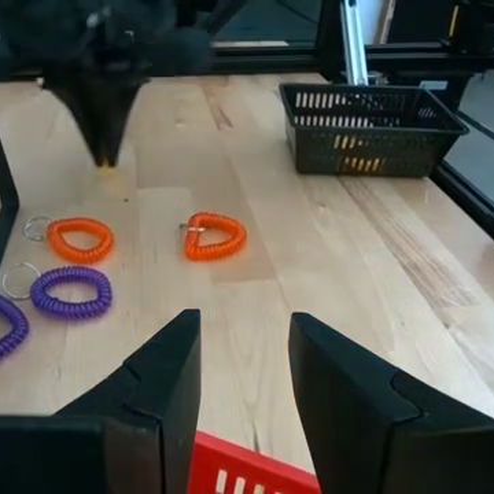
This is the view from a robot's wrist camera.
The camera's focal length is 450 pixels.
Could you work out how the black basket located at [383, 131] must move to reach the red basket located at [228, 467], in terms of the camera's left/right, up/down and forward/back? I need it in inches. Count right and down and forward as positive.
-5.9, 7.1, -9.1
The black basket located at [383, 131] wider than 2.4 inches? Answer yes or no.
Yes.
